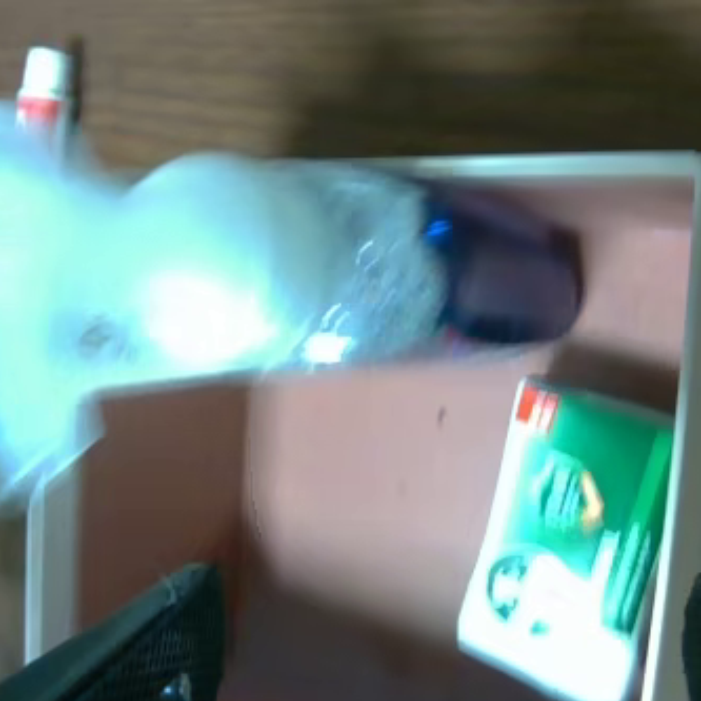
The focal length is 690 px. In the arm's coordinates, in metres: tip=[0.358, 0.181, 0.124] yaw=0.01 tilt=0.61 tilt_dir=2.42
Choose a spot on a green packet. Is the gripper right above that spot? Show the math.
Green packet: at (558, 592)
Where the gripper would land: (627, 490)
Offset right in the image ≈ -0.019 m
Offset up in the image ≈ -0.032 m
Image right, in the arm's axes = (cos(yaw), sin(yaw)) = (cos(0.01), sin(0.01)) = (1.000, 0.010)
Image up, in the arm's axes = (-sin(yaw), cos(yaw)) = (-0.010, 1.000)
Move = offset right × image right + offset up × image up = -0.019 × (1.000, 0.010) + (-0.032) × (-0.010, 1.000) = (-0.019, -0.032) m
Goal = tip + move = (0.358, 0.181) + (-0.019, -0.032) = (0.339, 0.149) m
Distance to move = √((-0.019)² + (-0.032)²) = 0.037 m
Lined up (within 0.02 m)? 0.037 ≥ 0.02, so no
